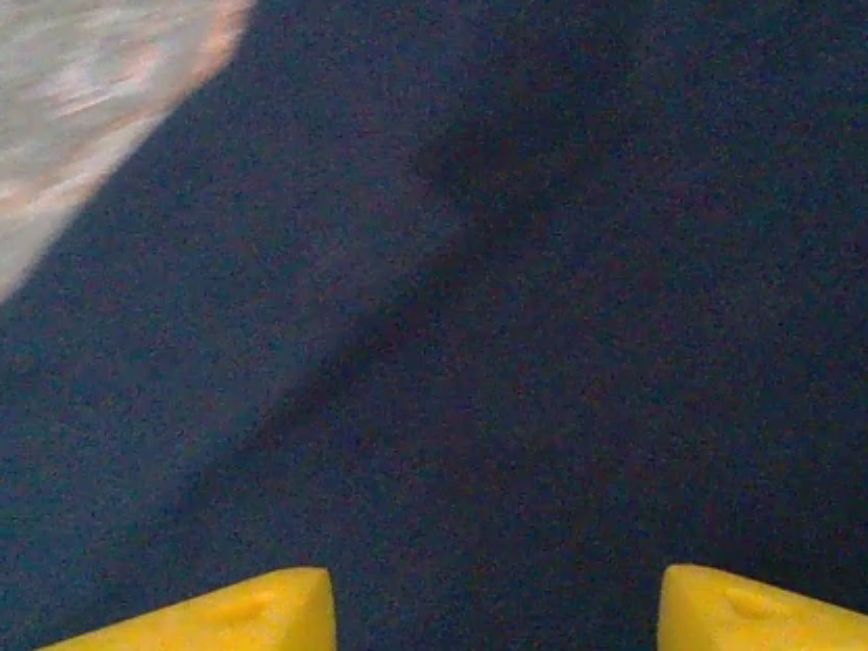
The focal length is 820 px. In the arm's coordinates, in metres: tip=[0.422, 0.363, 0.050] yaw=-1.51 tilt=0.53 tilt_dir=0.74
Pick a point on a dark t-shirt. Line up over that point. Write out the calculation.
Dark t-shirt: at (654, 195)
Where the gripper would land: (552, 538)
Gap right in the image ~ 0.014 m
Gap up in the image ~ 0.048 m
Image right, in the arm's axes = (cos(yaw), sin(yaw)) = (cos(-1.51), sin(-1.51)) = (0.061, -0.998)
Image up, in the arm's axes = (-sin(yaw), cos(yaw)) = (0.998, 0.061)
Move = gap right * image right + gap up * image up = 0.014 * (0.061, -0.998) + 0.048 * (0.998, 0.061) = (0.049, -0.011) m
Target = tip + move = (0.422, 0.363) + (0.049, -0.011) = (0.471, 0.352) m
Distance to move = sqrt(0.049**2 + (-0.011)**2) = 0.050 m
Lined up already (within 0.02 m)? 0.050 >= 0.02, so no
